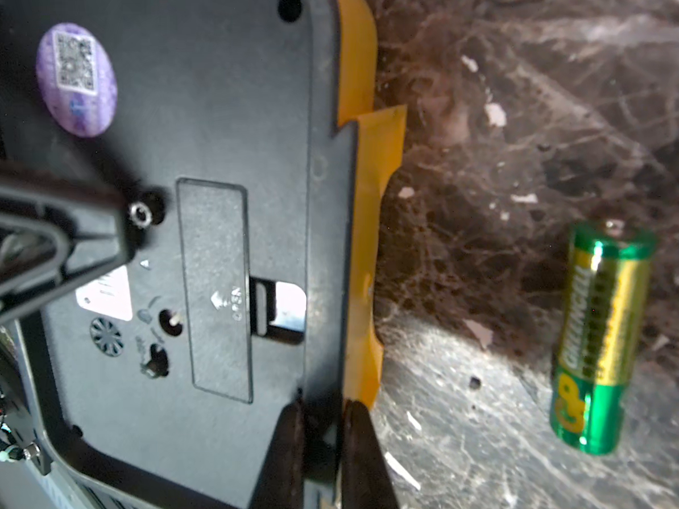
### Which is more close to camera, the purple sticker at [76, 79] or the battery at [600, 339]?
The battery.

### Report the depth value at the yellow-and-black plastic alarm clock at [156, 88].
About 9.3 centimeters.

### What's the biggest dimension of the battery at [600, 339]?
About 4.6 centimeters.

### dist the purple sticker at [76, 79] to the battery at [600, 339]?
About 13.5 centimeters.

